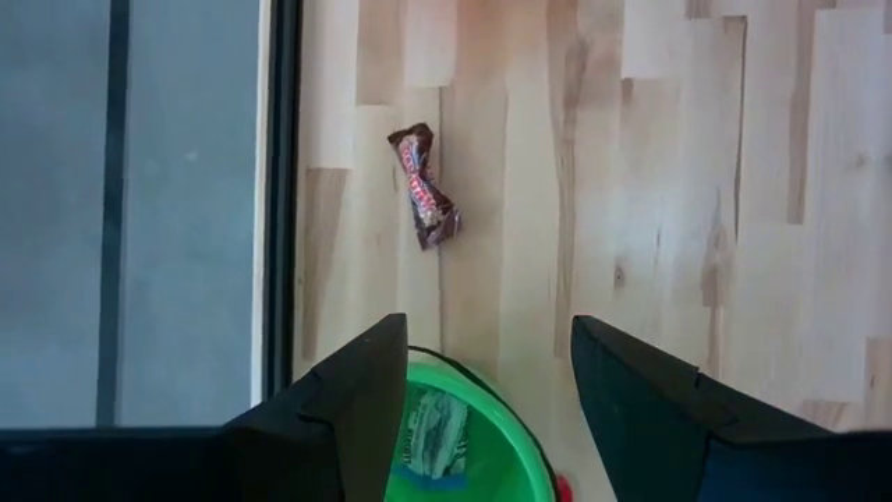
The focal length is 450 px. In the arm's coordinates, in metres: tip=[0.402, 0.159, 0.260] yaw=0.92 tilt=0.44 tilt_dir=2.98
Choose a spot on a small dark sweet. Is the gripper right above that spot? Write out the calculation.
Small dark sweet: at (435, 211)
Spot straight below the gripper: (535, 290)
Gap right in the picture: about -0.075 m
Gap up in the picture: about 0.062 m
Picture right, in the arm's axes = (cos(yaw), sin(yaw)) = (cos(0.92), sin(0.92)) = (0.606, 0.796)
Picture up, in the arm's axes = (-sin(yaw), cos(yaw)) = (-0.796, 0.606)
Move = gap right * picture right + gap up * picture up = -0.075 * (0.606, 0.796) + 0.062 * (-0.796, 0.606) = (-0.095, -0.022) m
New position = tip + move = (0.402, 0.159) + (-0.095, -0.022) = (0.307, 0.137) m
Distance to move = sqrt((-0.095)^2 + (-0.022)^2) = 0.098 m
Lined up (within 0.02 m)? 0.098 >= 0.02, so no
